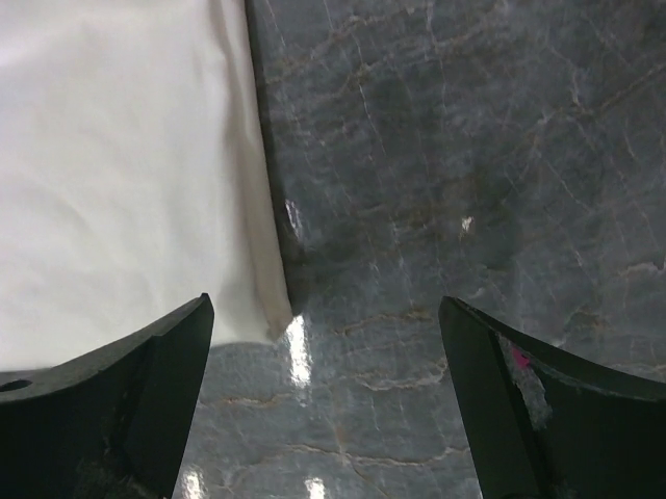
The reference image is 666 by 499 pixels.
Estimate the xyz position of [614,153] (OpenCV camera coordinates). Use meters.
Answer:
(0.107, -0.037, 0.152)

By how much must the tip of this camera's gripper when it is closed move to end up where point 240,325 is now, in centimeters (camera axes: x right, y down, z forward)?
(-3.7, 1.2, 2.8)

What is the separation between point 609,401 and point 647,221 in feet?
0.414

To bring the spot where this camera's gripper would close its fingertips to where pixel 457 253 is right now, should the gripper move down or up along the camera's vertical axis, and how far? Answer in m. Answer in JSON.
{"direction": "up", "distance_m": 0.020}

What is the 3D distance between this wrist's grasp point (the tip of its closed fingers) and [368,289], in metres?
0.038

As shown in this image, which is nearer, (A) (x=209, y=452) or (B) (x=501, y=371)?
(B) (x=501, y=371)

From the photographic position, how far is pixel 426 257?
0.569ft

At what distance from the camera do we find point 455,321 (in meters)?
0.132

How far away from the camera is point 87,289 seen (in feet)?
0.635

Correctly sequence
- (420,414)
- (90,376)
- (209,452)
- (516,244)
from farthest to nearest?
(209,452) → (420,414) → (516,244) → (90,376)

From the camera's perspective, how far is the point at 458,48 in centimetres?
15.7

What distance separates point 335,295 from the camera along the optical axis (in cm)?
18.5

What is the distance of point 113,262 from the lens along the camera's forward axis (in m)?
0.189

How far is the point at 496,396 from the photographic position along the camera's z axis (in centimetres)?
10.0

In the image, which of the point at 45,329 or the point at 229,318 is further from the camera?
the point at 45,329

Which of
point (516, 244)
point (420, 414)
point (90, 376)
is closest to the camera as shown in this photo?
point (90, 376)

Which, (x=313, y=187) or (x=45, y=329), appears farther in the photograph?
(x=45, y=329)

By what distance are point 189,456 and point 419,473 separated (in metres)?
0.122

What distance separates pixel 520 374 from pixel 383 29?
139 millimetres

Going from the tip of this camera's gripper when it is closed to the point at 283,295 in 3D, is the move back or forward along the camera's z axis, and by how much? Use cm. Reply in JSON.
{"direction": "forward", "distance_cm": 3.6}

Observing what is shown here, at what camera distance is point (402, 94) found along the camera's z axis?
0.165 meters

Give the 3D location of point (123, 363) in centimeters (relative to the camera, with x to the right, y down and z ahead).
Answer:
(-4.5, 2.4, 8.7)

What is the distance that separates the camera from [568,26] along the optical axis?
0.486ft

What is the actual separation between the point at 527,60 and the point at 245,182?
0.122m

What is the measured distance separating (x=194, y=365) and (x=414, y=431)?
0.112 meters

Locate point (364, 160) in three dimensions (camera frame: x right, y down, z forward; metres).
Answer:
(0.014, -0.038, 0.172)

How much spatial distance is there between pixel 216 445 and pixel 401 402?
10.2cm
